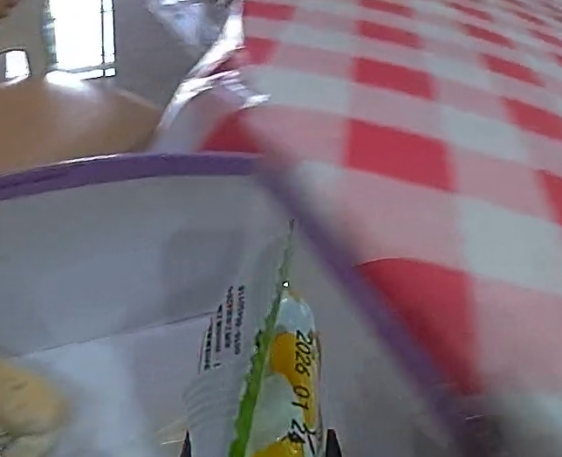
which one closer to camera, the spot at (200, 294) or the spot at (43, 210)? spot at (43, 210)
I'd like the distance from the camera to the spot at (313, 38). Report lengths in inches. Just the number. 15.2
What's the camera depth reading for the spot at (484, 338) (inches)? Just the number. 6.9
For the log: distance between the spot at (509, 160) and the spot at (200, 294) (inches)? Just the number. 7.6
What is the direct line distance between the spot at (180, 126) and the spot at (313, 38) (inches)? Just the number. 4.9
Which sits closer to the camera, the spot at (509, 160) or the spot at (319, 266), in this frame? spot at (319, 266)
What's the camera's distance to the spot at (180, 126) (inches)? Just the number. 13.5
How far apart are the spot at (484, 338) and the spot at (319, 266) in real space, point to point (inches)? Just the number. 3.1
